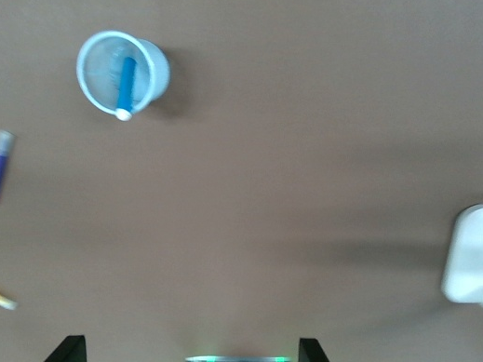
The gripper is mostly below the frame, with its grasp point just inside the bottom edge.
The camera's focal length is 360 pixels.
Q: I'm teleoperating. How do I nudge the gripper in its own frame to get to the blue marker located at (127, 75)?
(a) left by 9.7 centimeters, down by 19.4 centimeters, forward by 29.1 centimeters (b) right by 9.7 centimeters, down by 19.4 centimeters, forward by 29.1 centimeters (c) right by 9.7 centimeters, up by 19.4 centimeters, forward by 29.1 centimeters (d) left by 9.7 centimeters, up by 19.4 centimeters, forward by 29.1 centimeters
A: (d) left by 9.7 centimeters, up by 19.4 centimeters, forward by 29.1 centimeters
